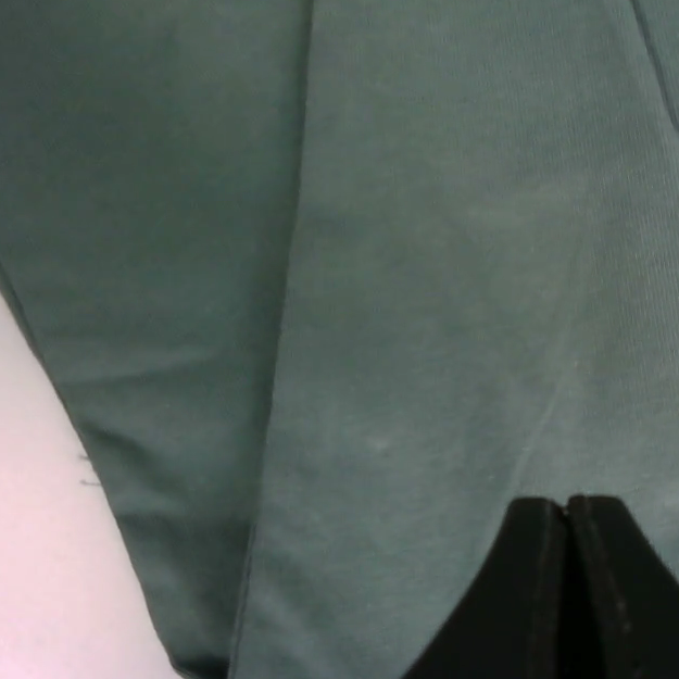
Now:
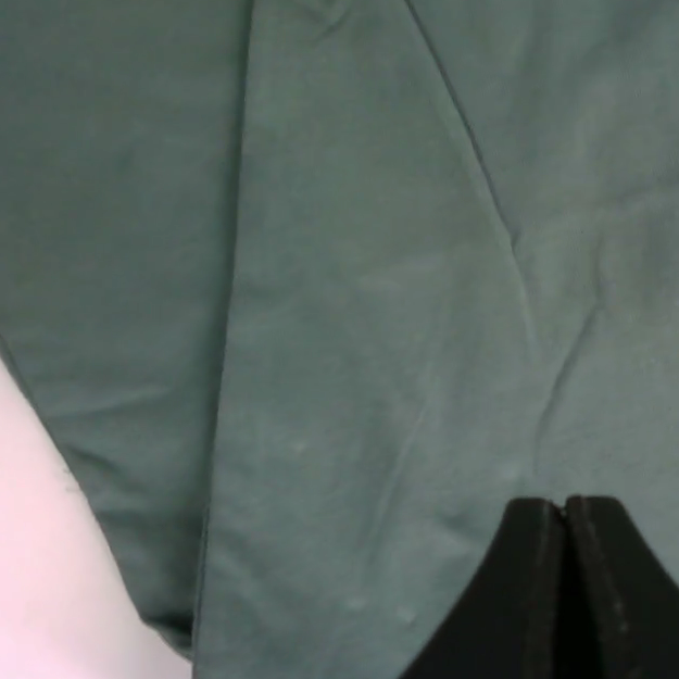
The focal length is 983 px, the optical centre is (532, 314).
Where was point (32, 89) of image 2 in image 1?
out of view
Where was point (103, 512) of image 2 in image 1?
[126, 515]
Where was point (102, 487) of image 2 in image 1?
[126, 482]
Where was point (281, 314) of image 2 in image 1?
[361, 256]
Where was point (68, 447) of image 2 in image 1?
[86, 425]
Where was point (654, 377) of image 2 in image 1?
out of view
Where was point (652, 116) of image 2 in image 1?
out of view
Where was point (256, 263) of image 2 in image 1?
[329, 184]
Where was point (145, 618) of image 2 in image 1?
[174, 662]
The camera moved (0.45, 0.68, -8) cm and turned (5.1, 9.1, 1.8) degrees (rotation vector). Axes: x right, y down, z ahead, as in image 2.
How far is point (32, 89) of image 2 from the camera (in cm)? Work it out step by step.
In image 1: out of view, so can't triangulate
Depth by eye ≈ 27.0 cm
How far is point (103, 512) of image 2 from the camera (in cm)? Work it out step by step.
In image 1: (126, 515)
Lens distortion: small
With the camera's turn undone = (126, 515) rotated by (-5.1, -9.1, -1.8) degrees = (-76, 647)
Shift in x = -76 − 103 = -179 px
Pixels from centre = -76 − 532 = -608 px
Depth = (focal length × move right − pixels from centre × move ahead) / shift = (983 × 0.45 − (-608) × (-8)) / (-179) = (442.35 − 4864) / (-179) = -4421.65 / (-179) = 24.7 cm
